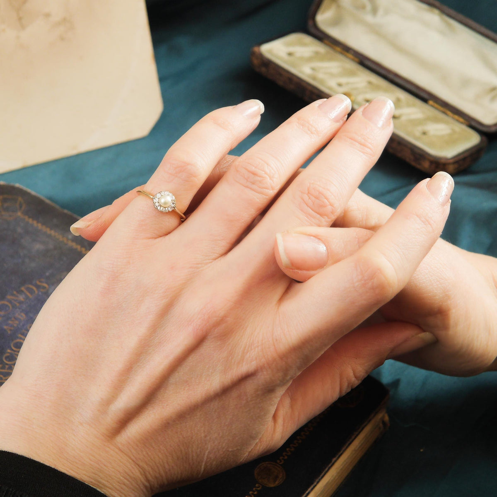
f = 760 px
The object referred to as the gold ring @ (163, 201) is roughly 1.8cm long.
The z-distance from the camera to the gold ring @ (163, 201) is 24.1cm.
